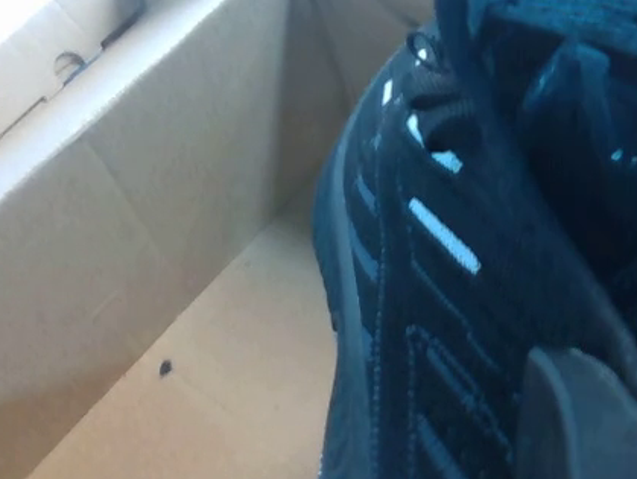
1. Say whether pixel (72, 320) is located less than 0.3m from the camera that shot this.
no
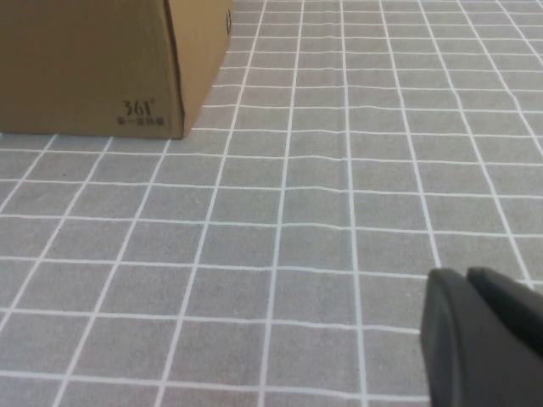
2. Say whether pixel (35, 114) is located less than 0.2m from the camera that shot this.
no
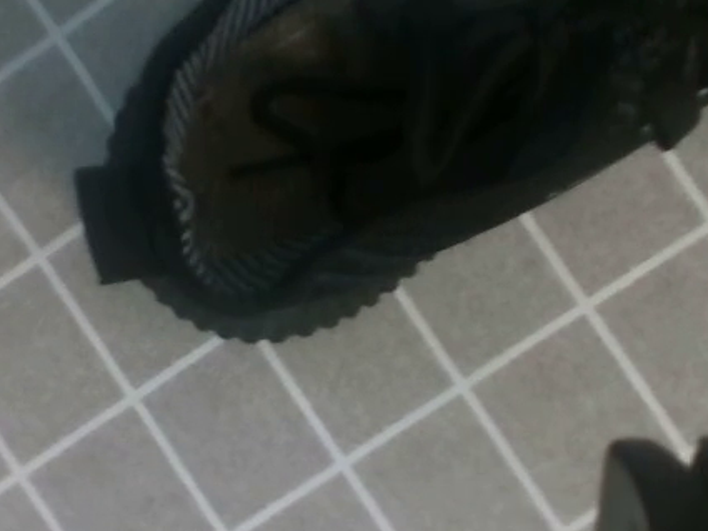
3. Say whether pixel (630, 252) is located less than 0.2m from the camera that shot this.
no
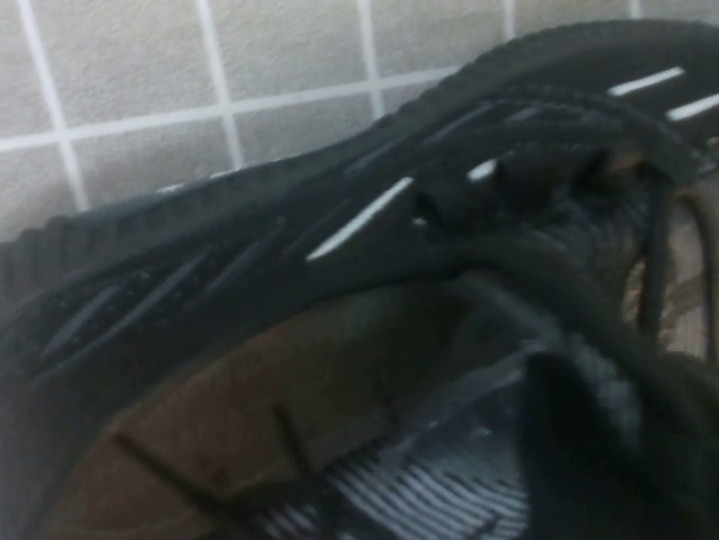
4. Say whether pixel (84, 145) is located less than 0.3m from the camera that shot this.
yes
